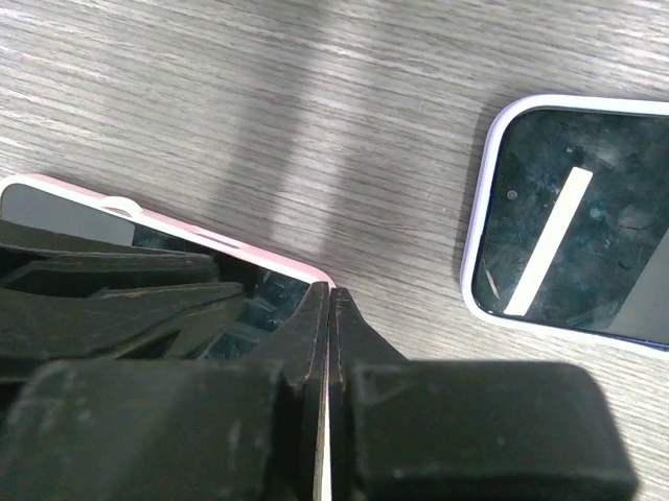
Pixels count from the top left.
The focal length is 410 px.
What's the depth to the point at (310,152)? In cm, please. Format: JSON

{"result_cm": 14.8}

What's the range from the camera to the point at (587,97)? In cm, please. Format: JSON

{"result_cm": 11.6}

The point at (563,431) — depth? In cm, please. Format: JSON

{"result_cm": 3.1}

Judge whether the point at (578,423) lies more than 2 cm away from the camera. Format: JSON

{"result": true}

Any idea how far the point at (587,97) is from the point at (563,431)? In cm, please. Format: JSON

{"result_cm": 11.7}

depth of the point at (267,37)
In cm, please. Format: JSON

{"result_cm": 14.0}

